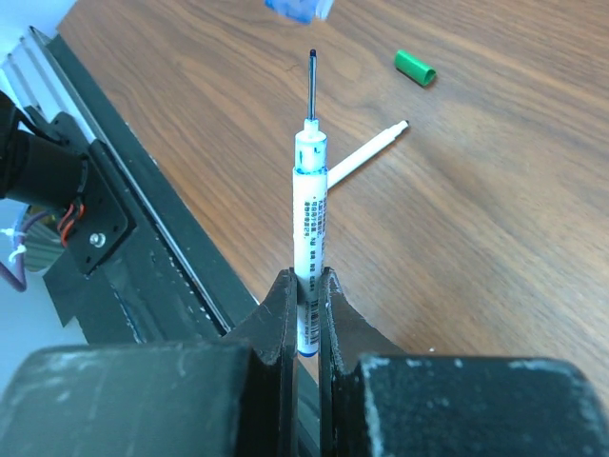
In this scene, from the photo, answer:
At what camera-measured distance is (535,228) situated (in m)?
0.213

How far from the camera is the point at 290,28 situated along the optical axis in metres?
0.323

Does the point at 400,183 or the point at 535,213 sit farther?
the point at 400,183

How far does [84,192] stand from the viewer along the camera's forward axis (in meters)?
0.358

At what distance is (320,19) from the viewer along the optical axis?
1.023 feet

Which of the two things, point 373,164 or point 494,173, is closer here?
point 494,173

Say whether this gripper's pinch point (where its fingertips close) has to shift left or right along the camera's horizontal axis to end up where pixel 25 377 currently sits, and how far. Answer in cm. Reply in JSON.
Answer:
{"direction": "left", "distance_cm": 2.4}

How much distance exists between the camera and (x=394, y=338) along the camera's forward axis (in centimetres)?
23.0

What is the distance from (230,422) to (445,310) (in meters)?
0.209

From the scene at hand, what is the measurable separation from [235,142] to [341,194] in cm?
11.1

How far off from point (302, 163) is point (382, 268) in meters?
0.147

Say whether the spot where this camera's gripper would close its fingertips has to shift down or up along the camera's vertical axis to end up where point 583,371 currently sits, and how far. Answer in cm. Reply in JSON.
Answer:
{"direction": "down", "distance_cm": 5.2}

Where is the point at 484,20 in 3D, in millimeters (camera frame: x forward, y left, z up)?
(254, -118, 147)

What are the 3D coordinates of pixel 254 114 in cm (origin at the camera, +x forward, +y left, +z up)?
(31.6, 4.9, 10.1)

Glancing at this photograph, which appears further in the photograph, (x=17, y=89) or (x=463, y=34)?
(x=17, y=89)

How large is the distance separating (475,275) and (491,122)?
0.099 metres

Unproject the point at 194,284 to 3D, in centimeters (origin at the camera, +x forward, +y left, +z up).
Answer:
(30.3, 9.5, -4.0)

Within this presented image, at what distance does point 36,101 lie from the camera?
18.14 inches

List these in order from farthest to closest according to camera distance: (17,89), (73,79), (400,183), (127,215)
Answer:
(17,89)
(73,79)
(127,215)
(400,183)

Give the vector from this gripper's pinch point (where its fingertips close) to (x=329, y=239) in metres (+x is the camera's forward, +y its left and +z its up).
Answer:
(0.113, -0.014, 0.014)

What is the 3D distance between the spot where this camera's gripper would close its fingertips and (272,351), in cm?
7.6

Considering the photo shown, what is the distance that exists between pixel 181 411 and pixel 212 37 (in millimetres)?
398

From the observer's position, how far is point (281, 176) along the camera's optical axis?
0.954 ft

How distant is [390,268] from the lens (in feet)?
0.789

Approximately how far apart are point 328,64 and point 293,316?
9.97 inches

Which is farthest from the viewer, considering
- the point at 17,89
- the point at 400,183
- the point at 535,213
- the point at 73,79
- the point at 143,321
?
the point at 17,89

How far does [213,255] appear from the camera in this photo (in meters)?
0.300
